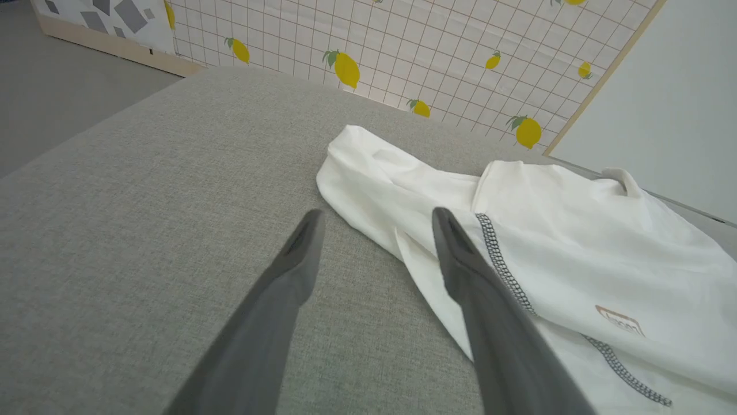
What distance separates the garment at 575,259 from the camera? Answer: It's 19.6 cm away.
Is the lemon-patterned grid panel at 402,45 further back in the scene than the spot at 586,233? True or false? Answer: true
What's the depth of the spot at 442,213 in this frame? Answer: About 11.5 cm from the camera.
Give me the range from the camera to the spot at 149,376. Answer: Roughly 12.4 cm.
